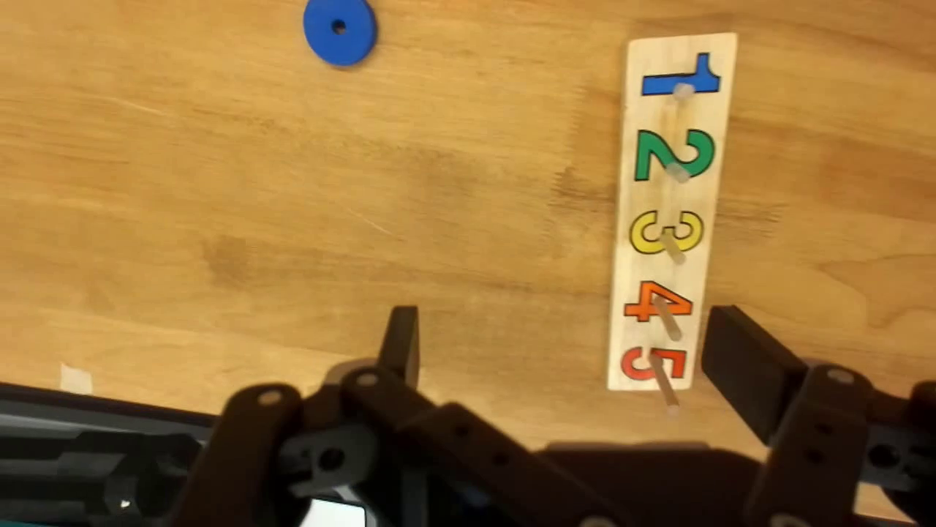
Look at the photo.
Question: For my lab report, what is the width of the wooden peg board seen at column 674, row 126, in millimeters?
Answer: Around 54 millimeters.

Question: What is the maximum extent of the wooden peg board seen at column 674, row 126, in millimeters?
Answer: Around 216 millimeters.

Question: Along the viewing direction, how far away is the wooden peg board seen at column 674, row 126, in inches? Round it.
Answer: Around 11 inches.

